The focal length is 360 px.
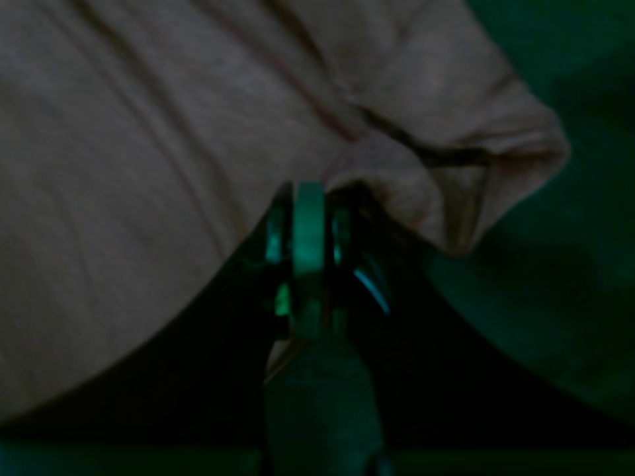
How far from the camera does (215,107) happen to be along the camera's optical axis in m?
0.148

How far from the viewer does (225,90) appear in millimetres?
144

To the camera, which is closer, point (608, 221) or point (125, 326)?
point (608, 221)

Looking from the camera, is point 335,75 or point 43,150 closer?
point 335,75

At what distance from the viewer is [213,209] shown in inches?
6.57

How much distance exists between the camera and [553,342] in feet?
0.455

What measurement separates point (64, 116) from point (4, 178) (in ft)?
0.235

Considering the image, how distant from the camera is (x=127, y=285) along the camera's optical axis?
0.205m

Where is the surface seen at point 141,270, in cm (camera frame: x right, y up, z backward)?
(-9.6, -1.7, -19.7)

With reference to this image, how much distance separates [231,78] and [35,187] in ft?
0.467

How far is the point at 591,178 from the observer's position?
116 mm

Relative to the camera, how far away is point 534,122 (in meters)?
0.112

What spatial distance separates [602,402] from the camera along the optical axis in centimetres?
14.1

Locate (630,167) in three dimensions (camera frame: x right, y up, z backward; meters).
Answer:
(0.097, 0.022, -0.111)

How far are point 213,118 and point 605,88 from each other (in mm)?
135

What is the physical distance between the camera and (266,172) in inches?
5.95

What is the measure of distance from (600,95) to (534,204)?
3.6cm

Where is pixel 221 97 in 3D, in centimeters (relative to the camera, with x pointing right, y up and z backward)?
(-3.9, 5.6, -14.5)

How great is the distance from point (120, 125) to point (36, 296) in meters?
0.152

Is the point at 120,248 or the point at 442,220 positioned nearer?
the point at 442,220

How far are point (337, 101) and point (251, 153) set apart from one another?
4.2 centimetres
